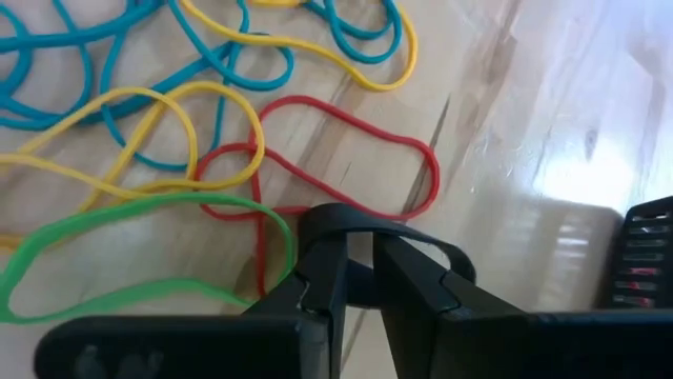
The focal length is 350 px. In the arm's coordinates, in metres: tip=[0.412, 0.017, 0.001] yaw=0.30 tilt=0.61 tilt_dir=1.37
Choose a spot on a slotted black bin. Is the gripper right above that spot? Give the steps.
Slotted black bin: pixel (636, 285)
Where the gripper would land: (356, 246)
Gap right in the picture ≈ 0.127 m
Gap up in the picture ≈ -0.016 m
Picture right, in the arm's axes = (cos(yaw), sin(yaw)) = (cos(0.30), sin(0.30)) = (0.955, 0.296)
Picture up, in the arm's axes = (-sin(yaw), cos(yaw)) = (-0.296, 0.955)
Move = gap right × picture right + gap up × picture up = 0.127 × (0.955, 0.296) + (-0.016) × (-0.296, 0.955) = (0.126, 0.022) m
Target = tip + move = (0.412, 0.017) + (0.126, 0.022) = (0.538, 0.039) m
Length of the move = √(0.126² + 0.022²) = 0.128 m
Lined up (within 0.02 m)? 0.128 ≥ 0.02, so no
